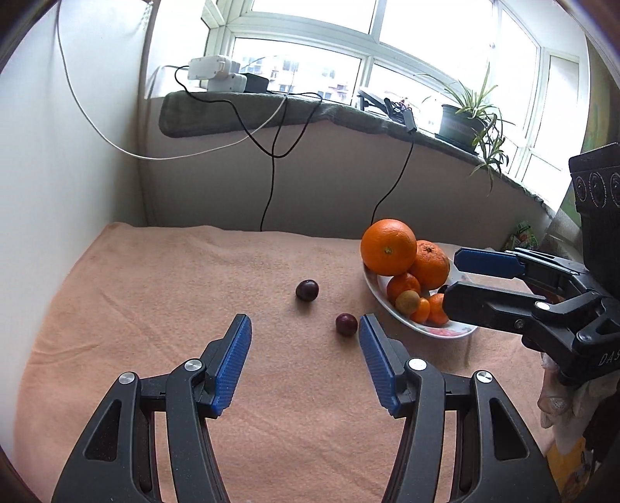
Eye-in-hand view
The distance from the camera to the point at (120, 146) exceeds that to the point at (180, 389) by 0.214m.
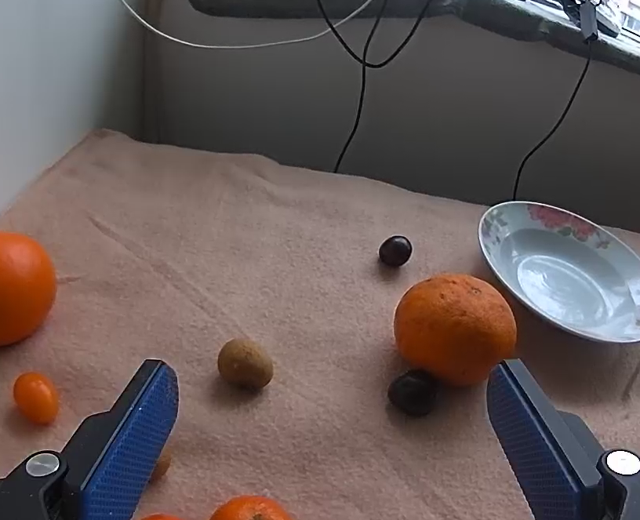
The distance from the camera to the point at (618, 314) exceeds that to the point at (143, 292) by 0.045m.
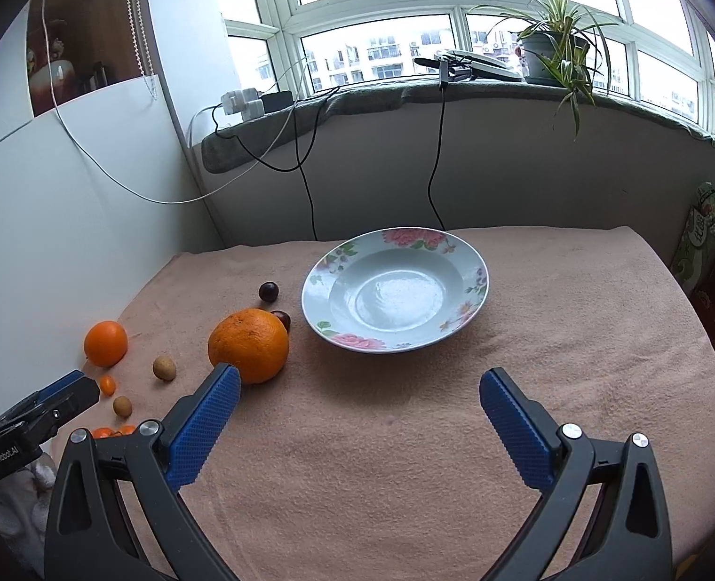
The distance from the camera to the point at (346, 230) exceeds that to the point at (580, 384) by 0.377m.
